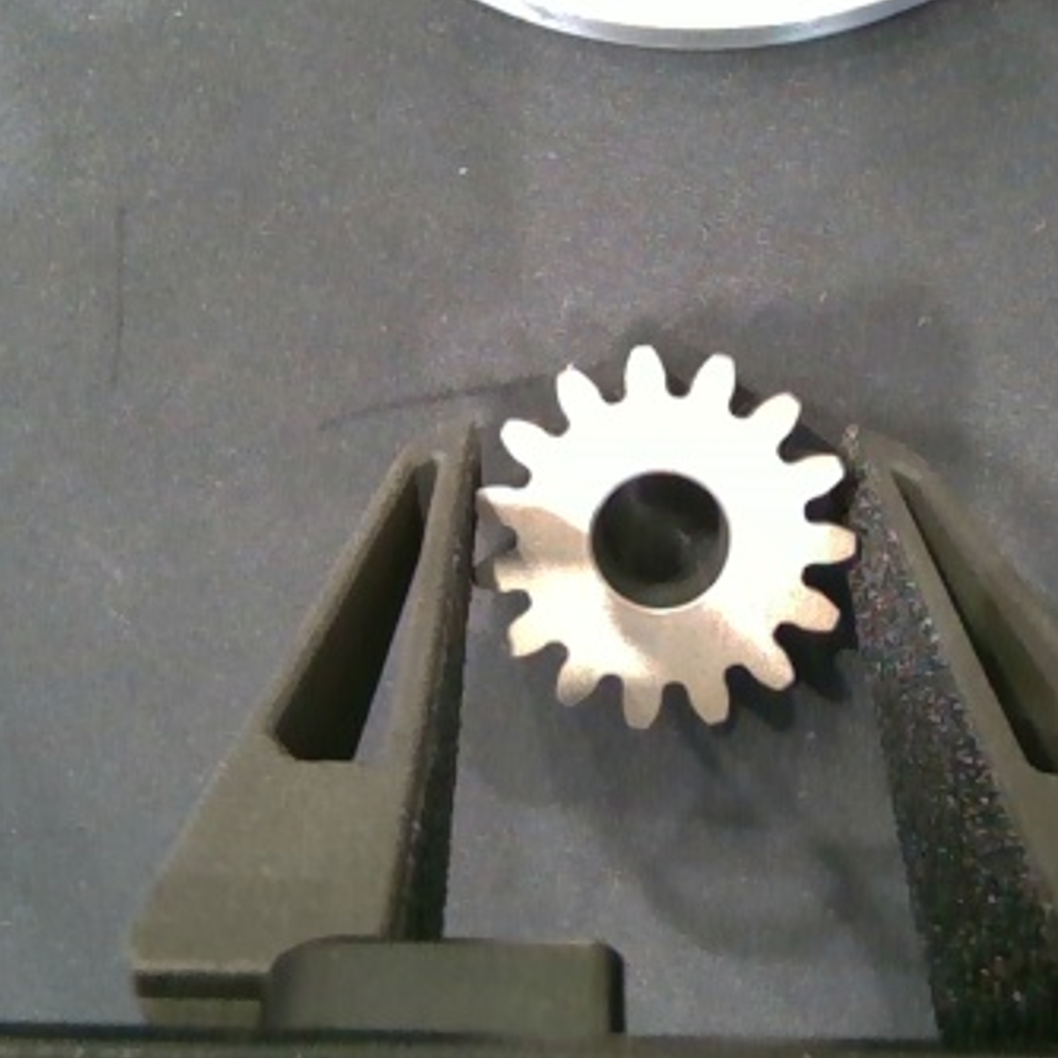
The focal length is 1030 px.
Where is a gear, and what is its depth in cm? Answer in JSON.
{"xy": [673, 540], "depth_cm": 12.6}
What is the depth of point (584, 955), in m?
0.06
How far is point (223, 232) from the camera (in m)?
0.14
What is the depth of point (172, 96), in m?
0.14
